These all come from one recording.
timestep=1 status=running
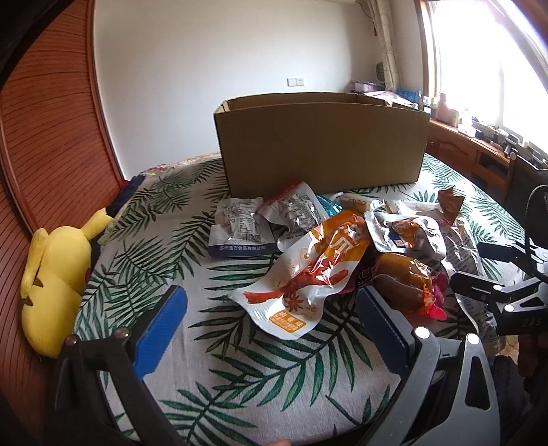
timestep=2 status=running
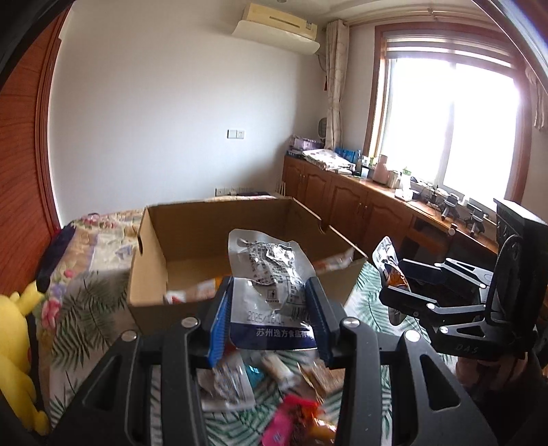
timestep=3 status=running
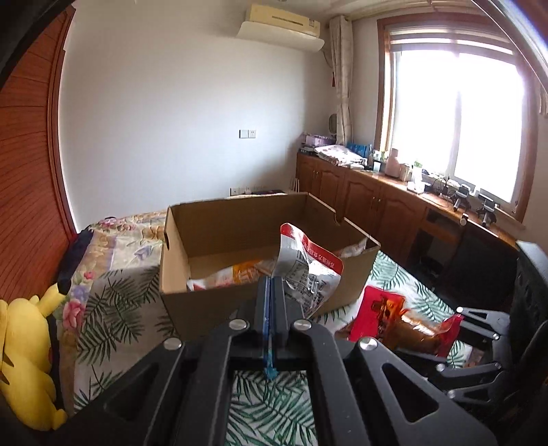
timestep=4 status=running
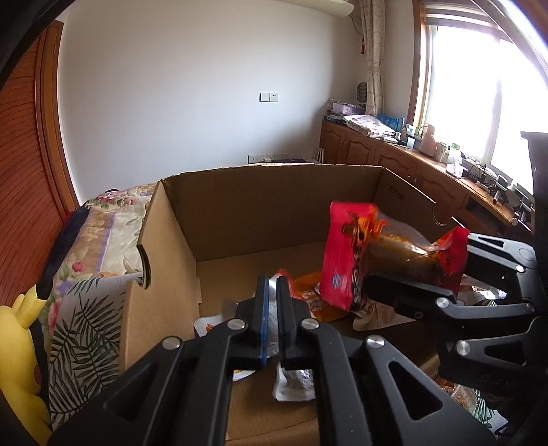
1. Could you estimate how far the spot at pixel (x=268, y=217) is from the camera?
0.259 m
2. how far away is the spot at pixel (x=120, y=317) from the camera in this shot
0.181 m
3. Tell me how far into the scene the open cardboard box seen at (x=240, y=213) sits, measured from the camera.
0.244 m
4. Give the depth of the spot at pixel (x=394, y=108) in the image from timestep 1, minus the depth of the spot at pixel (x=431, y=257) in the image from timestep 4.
0.108 m
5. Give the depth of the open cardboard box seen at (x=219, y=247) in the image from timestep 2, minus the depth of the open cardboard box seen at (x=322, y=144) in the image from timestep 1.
0.201 m
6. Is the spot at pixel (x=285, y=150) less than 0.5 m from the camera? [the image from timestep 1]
yes
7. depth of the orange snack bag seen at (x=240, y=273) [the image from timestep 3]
0.351 m
